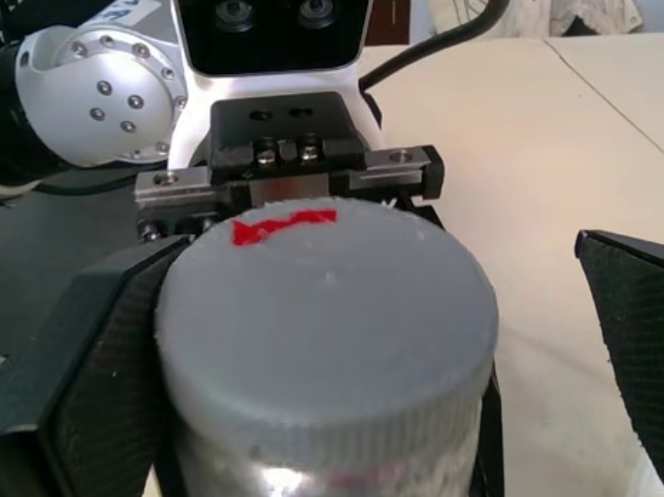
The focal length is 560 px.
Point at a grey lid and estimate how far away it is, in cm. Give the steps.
Pixel: (324, 344)
Edge pixels: (157, 328), (495, 339)
Size in the image = sqrt((495 - 157)^2 + (339 - 328)^2) = 338 px
True size ≈ 4.5 cm
Depth = focal length * true size / size in the image = 560 * 4.5 / 338 = 7.5 cm
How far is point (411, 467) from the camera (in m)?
0.07
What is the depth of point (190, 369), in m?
0.07
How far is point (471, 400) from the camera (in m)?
0.07
